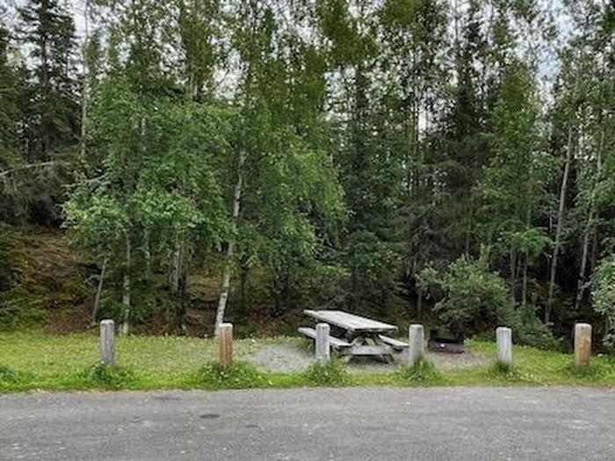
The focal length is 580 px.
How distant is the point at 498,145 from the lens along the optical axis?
18.8 meters

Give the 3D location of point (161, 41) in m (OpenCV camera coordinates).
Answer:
(-3.69, -4.76, 14.60)

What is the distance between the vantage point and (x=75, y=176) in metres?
14.9

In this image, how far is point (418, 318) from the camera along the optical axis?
2073cm

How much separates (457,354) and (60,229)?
1879 cm

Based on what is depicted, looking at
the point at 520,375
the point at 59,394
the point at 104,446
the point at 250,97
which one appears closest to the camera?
the point at 104,446

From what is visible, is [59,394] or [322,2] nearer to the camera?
[59,394]

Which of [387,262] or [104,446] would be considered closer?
[104,446]

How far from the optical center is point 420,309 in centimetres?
2098

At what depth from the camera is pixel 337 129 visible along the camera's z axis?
17891mm

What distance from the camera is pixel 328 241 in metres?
17.9

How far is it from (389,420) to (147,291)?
35.4ft

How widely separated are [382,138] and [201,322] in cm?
797

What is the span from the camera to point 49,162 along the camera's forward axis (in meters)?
18.2

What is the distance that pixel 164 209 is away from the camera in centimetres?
1295

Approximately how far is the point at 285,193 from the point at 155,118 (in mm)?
3563

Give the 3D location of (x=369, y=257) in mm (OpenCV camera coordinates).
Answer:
(1844, 811, 17234)

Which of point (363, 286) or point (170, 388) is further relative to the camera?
point (363, 286)

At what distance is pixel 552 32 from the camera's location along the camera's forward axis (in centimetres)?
2003

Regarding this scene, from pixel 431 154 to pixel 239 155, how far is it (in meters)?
9.22

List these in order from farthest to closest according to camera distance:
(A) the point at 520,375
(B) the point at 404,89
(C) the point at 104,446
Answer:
(B) the point at 404,89, (A) the point at 520,375, (C) the point at 104,446

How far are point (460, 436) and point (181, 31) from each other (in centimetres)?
1231

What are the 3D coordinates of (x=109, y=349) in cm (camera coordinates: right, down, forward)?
(-264, 158, 770)
